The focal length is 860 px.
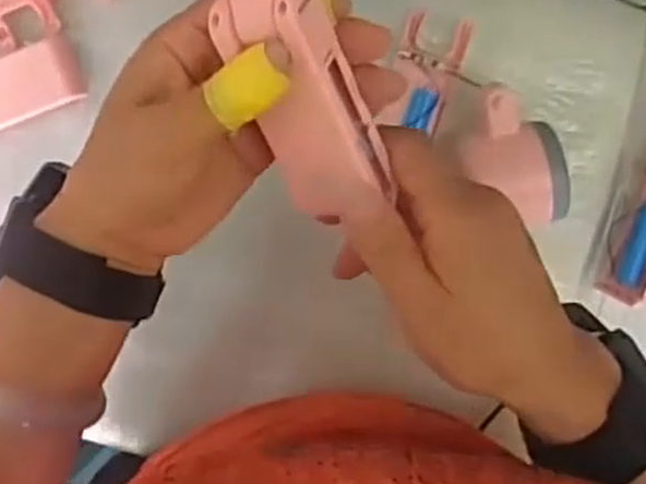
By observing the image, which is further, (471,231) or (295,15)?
(471,231)

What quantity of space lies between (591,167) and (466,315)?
228 mm

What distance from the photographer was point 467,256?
34.4cm

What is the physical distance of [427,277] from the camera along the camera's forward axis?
341mm

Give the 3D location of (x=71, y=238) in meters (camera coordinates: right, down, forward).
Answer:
(-0.102, -0.002, 0.348)

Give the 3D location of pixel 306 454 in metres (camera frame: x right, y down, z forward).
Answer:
(-0.006, 0.079, 0.323)

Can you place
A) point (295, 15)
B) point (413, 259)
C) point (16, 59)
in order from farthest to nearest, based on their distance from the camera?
1. point (16, 59)
2. point (413, 259)
3. point (295, 15)

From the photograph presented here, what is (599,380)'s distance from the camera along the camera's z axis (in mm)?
357

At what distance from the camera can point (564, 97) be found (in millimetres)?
527

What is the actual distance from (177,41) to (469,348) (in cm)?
16.6

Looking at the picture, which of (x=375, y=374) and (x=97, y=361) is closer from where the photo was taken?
(x=97, y=361)

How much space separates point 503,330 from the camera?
1.140 ft

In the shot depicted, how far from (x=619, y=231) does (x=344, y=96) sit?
0.275 m

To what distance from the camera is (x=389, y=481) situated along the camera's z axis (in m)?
0.317

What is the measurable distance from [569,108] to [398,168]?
0.718 feet

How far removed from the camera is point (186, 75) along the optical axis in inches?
13.16

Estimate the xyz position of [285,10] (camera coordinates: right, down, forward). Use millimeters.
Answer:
(-13, -82, 302)

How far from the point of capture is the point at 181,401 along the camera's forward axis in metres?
0.555

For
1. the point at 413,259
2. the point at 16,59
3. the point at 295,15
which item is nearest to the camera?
the point at 295,15

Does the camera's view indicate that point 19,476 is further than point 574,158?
No

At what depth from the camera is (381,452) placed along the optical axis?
327mm

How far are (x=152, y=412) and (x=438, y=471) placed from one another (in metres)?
0.279

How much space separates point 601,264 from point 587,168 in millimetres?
60
